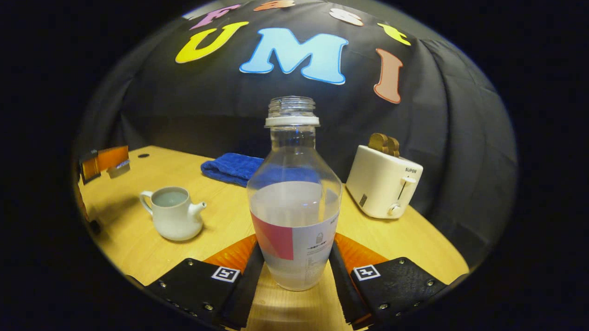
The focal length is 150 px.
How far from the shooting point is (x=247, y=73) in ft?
1.152

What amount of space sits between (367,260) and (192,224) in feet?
0.607

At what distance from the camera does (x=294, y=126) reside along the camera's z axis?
0.230ft

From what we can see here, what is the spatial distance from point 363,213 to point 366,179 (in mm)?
87

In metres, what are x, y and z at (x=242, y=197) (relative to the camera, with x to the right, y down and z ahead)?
(-0.102, 0.072, 0.271)

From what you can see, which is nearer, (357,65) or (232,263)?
(232,263)

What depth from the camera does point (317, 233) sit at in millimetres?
72

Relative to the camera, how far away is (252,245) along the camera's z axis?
10.3 cm

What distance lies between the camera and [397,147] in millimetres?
291

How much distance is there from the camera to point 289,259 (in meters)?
0.076

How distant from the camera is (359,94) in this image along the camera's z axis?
39.8 cm

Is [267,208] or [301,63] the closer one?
[267,208]

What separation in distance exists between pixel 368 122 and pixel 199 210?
1.673 ft

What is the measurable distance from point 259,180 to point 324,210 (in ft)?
0.129

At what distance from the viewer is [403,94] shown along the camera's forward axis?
400 millimetres

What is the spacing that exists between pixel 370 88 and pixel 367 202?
42.7 centimetres

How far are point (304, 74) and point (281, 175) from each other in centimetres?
43.9

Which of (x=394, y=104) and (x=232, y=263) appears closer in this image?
(x=232, y=263)

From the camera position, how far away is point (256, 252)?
9.4 centimetres

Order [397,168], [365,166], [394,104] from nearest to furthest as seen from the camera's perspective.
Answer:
1. [397,168]
2. [365,166]
3. [394,104]

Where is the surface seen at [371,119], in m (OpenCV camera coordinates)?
(0.258, -0.178, 0.424)

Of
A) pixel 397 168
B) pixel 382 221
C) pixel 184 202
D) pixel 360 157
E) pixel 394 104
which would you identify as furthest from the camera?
pixel 394 104

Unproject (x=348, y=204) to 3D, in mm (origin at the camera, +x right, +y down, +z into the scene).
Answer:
(128, 106, 323)
